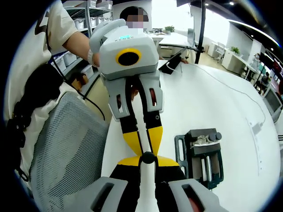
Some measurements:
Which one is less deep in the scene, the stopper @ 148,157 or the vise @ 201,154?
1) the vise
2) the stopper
2)
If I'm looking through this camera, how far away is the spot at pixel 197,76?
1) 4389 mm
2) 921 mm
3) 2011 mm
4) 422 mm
4)
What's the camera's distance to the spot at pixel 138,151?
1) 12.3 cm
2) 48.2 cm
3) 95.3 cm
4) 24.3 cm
1)
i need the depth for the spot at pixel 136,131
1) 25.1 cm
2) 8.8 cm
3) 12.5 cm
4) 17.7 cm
3)
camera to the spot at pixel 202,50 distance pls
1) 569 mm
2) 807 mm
1)
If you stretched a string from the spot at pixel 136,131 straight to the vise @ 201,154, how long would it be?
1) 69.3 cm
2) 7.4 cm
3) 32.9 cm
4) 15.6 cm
4)
